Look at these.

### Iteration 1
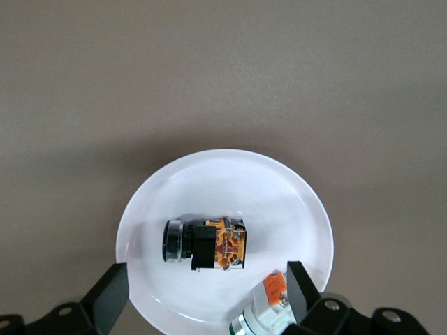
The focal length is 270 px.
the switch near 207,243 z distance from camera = 21.7 cm
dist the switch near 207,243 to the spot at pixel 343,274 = 14.0 cm
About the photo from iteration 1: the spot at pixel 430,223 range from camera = 24.8 cm

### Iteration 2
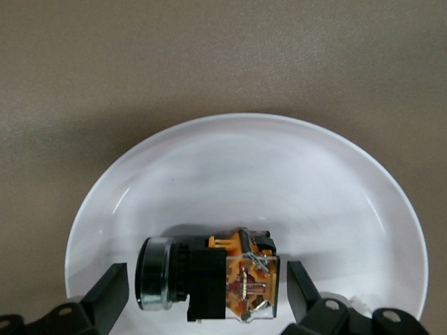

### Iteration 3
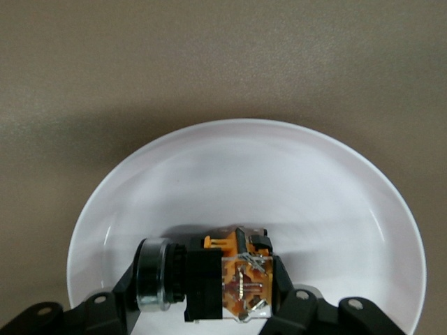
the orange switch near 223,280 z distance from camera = 12.6 cm
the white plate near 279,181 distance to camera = 14.2 cm

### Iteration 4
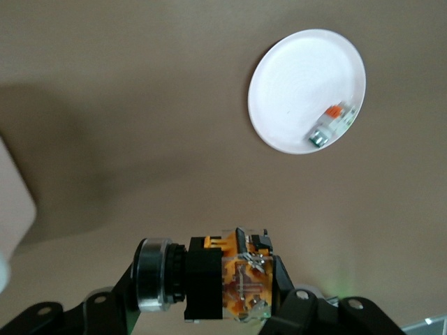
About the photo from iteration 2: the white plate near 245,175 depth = 14.0 cm

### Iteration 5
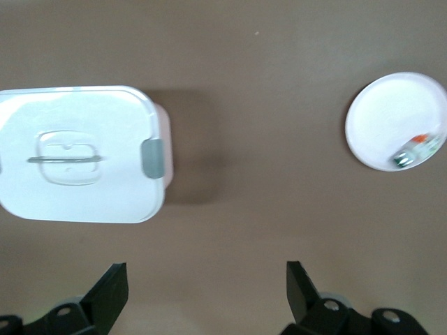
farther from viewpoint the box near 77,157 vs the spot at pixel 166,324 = The spot at pixel 166,324
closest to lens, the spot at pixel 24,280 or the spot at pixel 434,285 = The spot at pixel 434,285
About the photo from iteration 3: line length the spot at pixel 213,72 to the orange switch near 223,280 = 10.0 cm
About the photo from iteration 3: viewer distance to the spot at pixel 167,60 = 13.2 cm
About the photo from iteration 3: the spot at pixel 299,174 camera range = 14.1 cm
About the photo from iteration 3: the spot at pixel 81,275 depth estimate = 14.7 cm
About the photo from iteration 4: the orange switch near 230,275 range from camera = 12.5 cm
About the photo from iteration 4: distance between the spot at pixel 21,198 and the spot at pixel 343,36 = 53.6 cm
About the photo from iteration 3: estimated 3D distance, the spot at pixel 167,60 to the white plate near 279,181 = 8.4 cm
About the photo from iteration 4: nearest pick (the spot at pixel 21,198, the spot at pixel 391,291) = The spot at pixel 21,198
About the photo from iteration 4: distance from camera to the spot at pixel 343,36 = 39.7 cm
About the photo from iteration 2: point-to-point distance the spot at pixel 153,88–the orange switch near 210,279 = 9.6 cm
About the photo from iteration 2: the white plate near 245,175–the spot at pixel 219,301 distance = 6.2 cm
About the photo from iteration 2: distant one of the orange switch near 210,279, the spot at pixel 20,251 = The spot at pixel 20,251
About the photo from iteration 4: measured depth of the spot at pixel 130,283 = 12.6 cm
